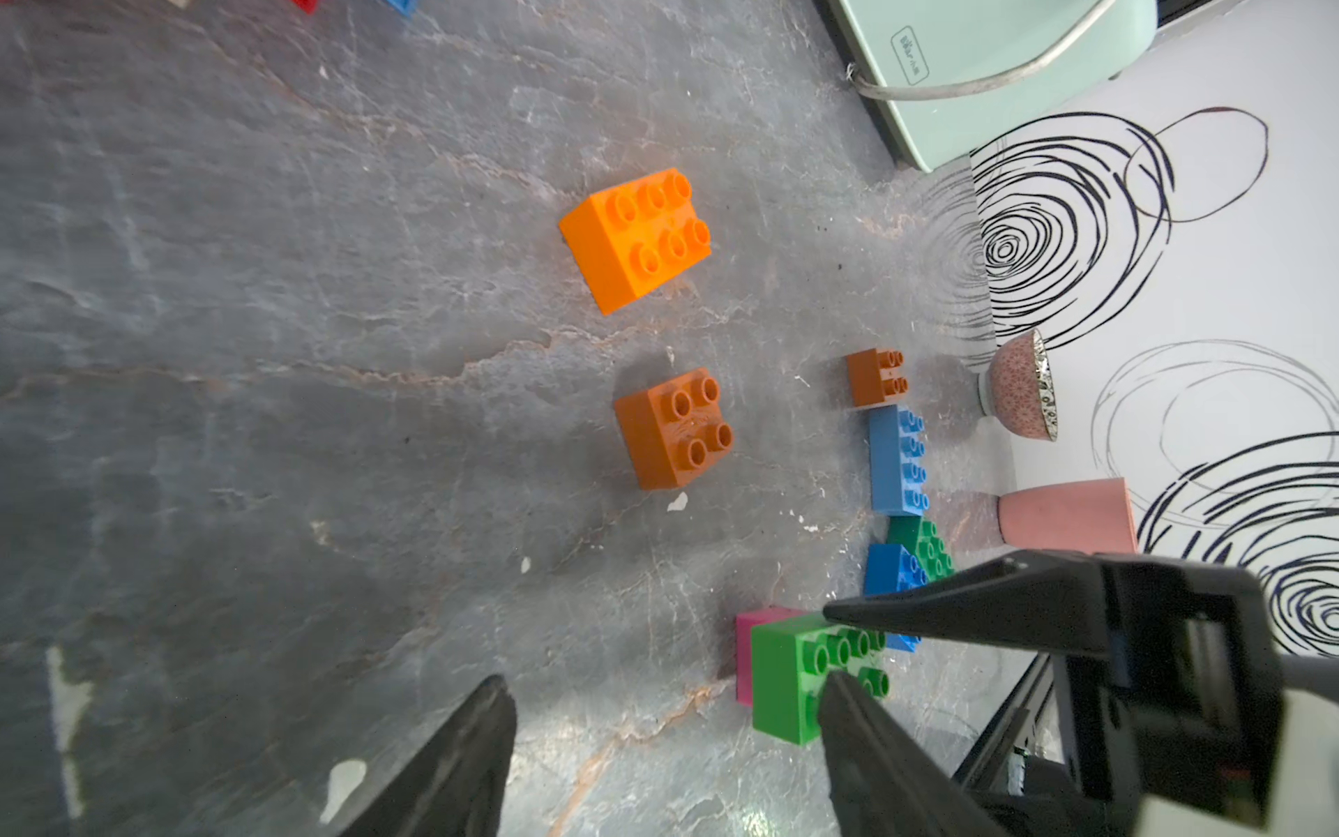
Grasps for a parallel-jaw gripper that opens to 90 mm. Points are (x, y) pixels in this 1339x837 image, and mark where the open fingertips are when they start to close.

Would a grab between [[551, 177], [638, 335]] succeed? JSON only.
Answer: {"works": true}

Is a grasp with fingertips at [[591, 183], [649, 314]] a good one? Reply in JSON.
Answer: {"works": true}

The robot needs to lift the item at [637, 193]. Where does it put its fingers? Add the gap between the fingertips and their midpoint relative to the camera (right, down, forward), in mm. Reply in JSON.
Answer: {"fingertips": [[596, 165], [666, 316]], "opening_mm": 54, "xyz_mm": [-11, -61, 170]}

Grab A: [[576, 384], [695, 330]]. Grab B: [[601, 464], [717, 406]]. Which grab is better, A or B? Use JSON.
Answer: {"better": "B", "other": "slips"}

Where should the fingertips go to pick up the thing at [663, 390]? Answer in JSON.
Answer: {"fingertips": [[582, 465], [725, 399]]}

